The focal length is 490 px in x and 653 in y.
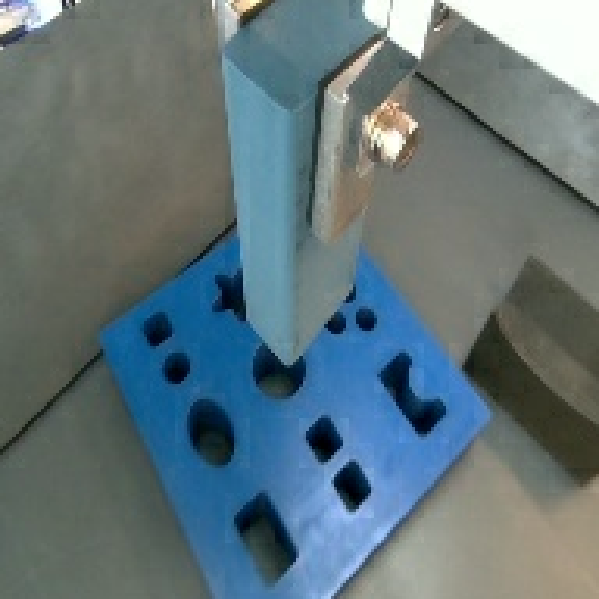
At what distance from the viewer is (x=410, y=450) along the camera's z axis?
377mm

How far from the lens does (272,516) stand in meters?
0.369

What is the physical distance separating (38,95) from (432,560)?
0.424m

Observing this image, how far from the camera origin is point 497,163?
58.5 cm

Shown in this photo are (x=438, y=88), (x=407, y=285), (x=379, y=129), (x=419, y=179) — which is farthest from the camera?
(x=438, y=88)

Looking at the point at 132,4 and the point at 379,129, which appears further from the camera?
the point at 132,4

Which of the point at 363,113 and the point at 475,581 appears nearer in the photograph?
the point at 363,113

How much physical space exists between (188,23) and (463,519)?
0.417 metres

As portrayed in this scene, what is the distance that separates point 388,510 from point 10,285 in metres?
0.326

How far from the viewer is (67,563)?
14.62 inches

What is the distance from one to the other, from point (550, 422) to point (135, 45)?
1.432ft

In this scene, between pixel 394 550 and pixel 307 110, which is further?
pixel 394 550

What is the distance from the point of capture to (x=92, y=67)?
1.344 ft

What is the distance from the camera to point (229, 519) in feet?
1.137

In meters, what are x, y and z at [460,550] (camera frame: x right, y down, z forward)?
(0.126, 0.148, 0.398)

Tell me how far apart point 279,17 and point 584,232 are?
0.523m

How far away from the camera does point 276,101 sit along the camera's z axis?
0.117 m

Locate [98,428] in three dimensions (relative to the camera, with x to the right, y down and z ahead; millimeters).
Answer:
(-175, 85, 418)

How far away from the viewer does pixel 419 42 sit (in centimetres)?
9.8

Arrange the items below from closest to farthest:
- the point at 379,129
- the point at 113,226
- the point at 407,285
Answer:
the point at 379,129 → the point at 113,226 → the point at 407,285

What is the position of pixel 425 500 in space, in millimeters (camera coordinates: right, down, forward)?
(103, 123, 413)

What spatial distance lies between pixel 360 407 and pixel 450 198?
255mm

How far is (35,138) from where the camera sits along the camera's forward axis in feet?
1.270
